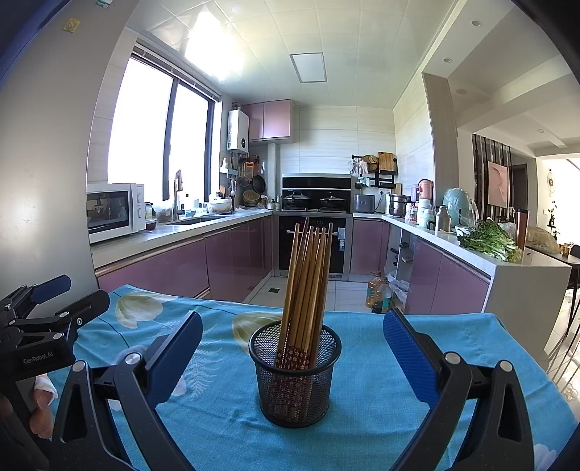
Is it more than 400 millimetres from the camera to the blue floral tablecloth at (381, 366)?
no
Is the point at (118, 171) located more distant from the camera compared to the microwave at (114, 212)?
yes
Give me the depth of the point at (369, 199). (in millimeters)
2408 millimetres
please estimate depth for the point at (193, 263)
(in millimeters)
1109 millimetres
